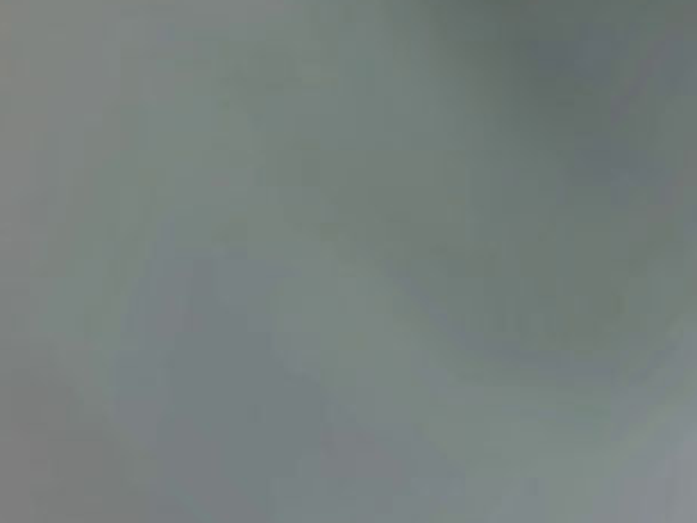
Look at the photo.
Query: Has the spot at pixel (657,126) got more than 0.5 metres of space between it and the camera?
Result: no
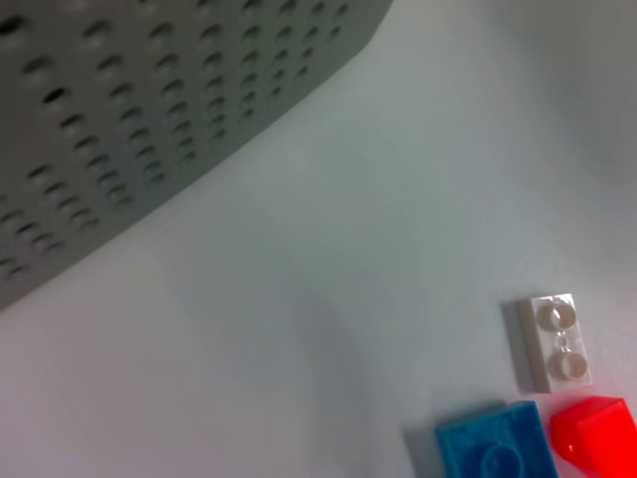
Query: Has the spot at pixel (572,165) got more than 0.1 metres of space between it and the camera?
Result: yes
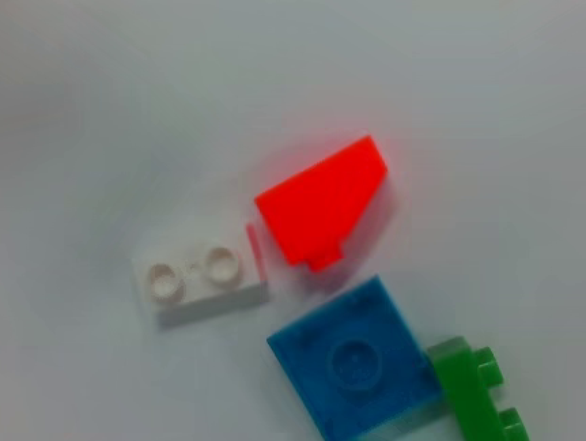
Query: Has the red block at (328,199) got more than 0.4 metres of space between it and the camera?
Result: no
